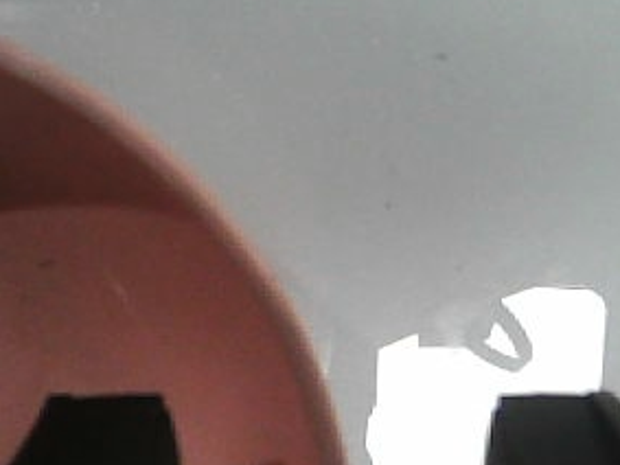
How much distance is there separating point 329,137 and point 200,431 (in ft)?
0.176

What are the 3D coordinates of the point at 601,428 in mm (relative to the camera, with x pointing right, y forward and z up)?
(28, 105, -19)

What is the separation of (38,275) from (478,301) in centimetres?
7.6

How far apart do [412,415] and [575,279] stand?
38 mm

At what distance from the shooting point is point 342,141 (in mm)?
185

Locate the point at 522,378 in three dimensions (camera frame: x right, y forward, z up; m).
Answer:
(0.038, 0.194, -0.026)

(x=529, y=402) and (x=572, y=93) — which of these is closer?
(x=529, y=402)

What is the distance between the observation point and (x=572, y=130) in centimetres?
18.7

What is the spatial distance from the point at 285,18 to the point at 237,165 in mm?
26

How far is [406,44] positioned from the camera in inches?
7.20

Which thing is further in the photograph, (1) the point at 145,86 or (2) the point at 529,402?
(1) the point at 145,86

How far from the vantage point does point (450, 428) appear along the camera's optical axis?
0.642 feet

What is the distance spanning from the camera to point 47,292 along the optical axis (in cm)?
17.8

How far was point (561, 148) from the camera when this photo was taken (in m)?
0.187

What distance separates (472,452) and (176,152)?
0.076 m

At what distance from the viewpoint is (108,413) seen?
10.8 centimetres

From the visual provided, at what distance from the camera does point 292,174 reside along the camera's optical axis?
0.610ft

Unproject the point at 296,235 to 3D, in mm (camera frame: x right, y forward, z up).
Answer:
(-2, 188, -1)

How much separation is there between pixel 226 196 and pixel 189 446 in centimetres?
4.2

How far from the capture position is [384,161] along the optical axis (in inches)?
7.33
